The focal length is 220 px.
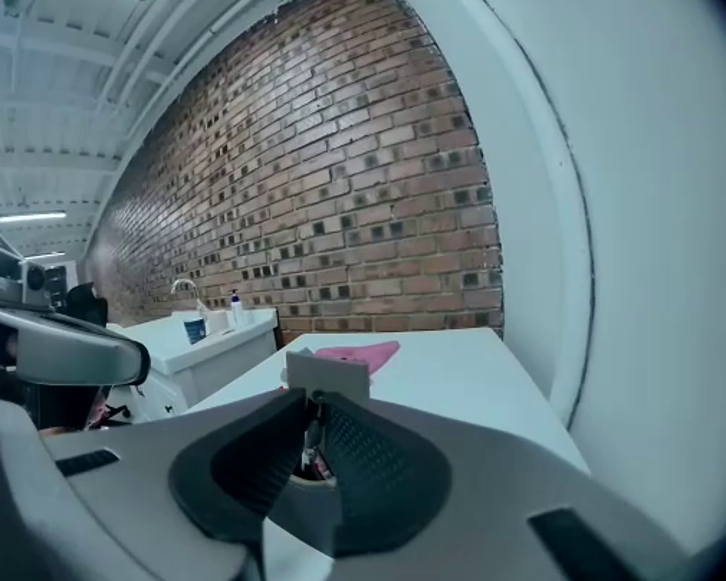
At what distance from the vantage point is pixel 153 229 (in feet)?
3.892

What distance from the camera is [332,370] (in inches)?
6.39

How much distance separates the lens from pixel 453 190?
61.2 cm

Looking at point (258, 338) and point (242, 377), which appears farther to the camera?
point (258, 338)

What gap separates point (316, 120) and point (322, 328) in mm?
814

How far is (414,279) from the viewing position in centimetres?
69.4

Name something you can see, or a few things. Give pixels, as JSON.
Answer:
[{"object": "thin pen", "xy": [315, 453]}]

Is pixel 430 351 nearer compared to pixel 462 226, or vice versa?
pixel 430 351

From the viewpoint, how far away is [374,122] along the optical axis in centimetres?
63.4

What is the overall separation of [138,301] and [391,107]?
2.626 metres

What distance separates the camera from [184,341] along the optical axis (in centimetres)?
61.3

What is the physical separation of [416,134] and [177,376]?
104.6 cm

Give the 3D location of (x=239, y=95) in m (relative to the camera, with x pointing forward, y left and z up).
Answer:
(0.760, 0.584, 1.011)

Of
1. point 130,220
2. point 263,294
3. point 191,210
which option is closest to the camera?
point 263,294

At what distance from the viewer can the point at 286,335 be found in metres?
0.891

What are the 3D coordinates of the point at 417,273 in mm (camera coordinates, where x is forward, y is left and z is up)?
(690, -173, 52)

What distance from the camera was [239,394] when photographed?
374 millimetres

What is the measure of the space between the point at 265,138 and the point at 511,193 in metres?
0.931
